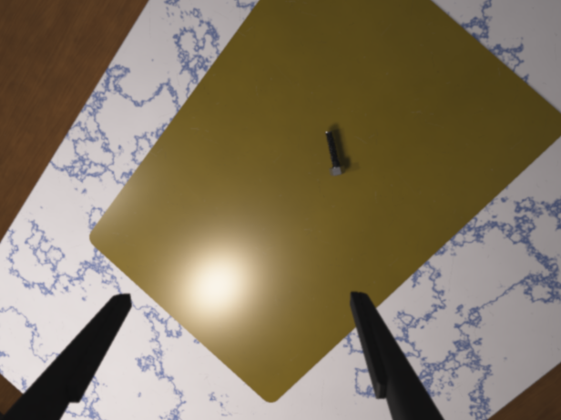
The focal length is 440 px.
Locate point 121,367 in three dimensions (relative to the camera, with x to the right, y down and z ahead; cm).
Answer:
(-18.7, 18.5, 52.6)

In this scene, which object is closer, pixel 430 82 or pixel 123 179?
pixel 430 82

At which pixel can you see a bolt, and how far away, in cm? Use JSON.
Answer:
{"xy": [333, 156], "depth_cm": 40.3}

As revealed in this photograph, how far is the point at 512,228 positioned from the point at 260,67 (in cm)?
27.2

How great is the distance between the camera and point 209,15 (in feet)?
1.339

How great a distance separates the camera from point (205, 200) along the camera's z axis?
1.482 feet

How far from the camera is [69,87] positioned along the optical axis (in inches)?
44.36

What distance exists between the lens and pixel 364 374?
458mm

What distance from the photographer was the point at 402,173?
0.401 metres

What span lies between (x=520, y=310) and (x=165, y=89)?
399 millimetres

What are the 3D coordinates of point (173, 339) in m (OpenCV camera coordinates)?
(-0.120, 0.145, 0.501)

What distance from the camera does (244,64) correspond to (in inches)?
16.15

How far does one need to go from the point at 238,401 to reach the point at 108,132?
326mm

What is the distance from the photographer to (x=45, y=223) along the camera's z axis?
0.503 metres

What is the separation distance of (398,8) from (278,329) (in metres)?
0.331

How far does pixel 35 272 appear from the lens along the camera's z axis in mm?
522
